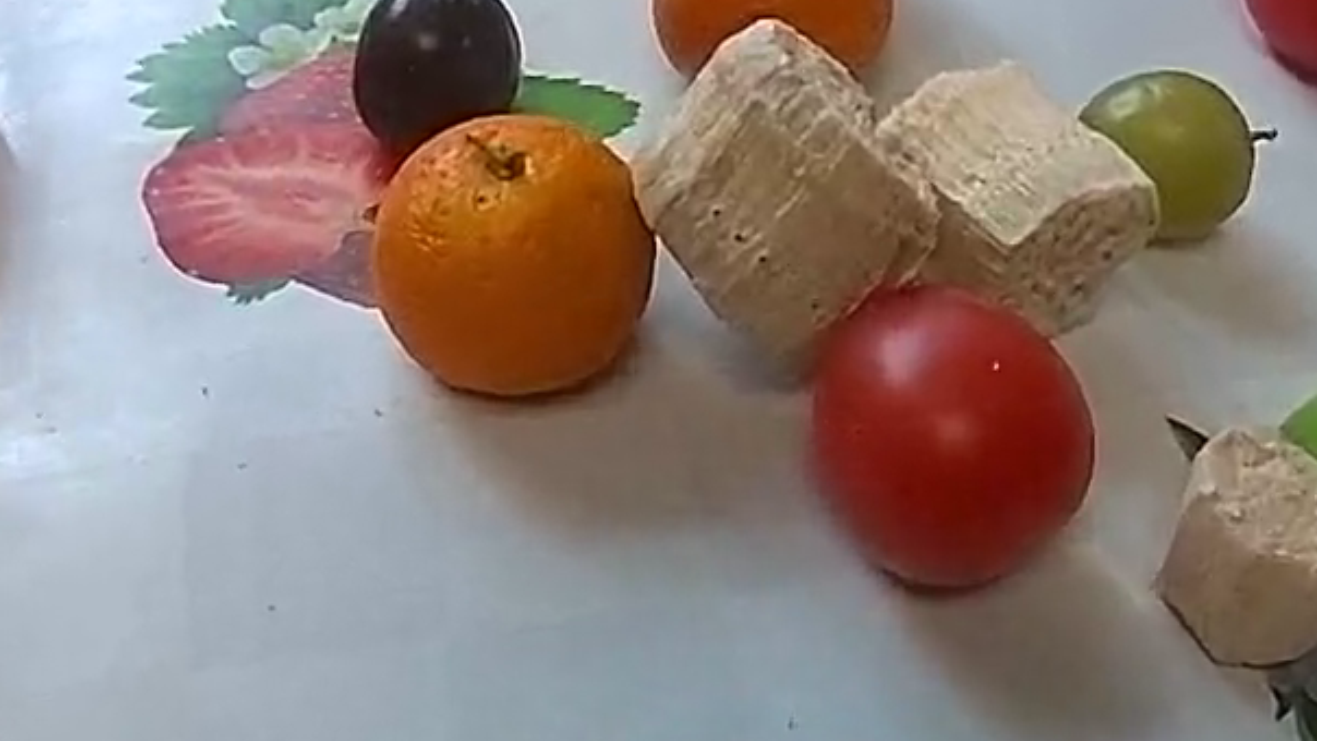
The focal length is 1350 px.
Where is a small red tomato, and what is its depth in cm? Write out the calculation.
Location: (953, 423)
Edge pixels: (851, 317), (1038, 546)
Size in pixels = sqrt((1038 - 851)^2 + (546 - 317)^2) = 296 px
Real size ≈ 3.3 cm
Distance from the camera = focal length * real size / size in pixels = 1350 * 3.3 / 296 = 15.1 cm
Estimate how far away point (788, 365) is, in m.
0.173
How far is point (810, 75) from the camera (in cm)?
14.7
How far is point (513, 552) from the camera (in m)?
0.157
